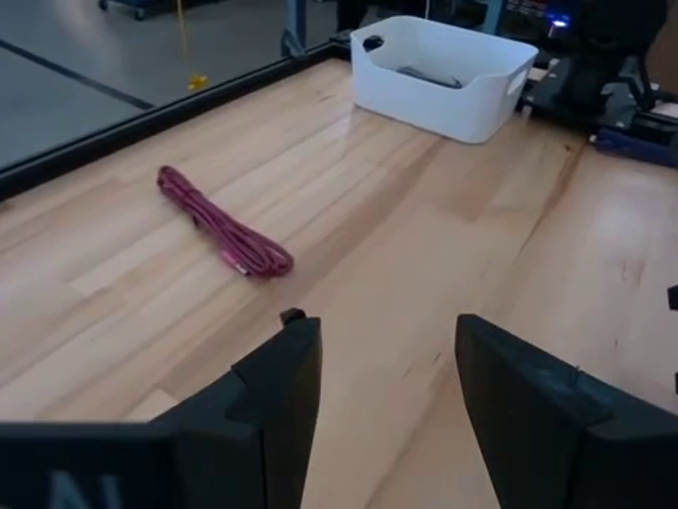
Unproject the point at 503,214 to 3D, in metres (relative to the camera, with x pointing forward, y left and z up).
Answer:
(0.415, -0.151, 0.037)

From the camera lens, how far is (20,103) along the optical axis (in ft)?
8.088

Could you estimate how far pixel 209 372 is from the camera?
27.3 centimetres

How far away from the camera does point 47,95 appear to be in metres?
2.552

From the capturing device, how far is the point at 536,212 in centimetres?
41.8

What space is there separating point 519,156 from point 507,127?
0.071 meters

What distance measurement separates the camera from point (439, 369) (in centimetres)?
27.6

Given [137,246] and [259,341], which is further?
[137,246]

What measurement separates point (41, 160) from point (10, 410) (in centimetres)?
25.6

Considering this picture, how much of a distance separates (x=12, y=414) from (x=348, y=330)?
7.58 inches

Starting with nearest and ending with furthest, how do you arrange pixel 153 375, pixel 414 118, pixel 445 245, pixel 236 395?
pixel 236 395
pixel 153 375
pixel 445 245
pixel 414 118

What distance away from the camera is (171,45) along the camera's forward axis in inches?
124.99

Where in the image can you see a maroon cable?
[223, 241]

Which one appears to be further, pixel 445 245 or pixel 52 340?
pixel 445 245

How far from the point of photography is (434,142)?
514mm

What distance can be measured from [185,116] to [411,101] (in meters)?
0.258

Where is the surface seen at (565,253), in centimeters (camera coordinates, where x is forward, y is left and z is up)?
(37.5, -19.0, 0.1)

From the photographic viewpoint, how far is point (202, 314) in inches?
12.23
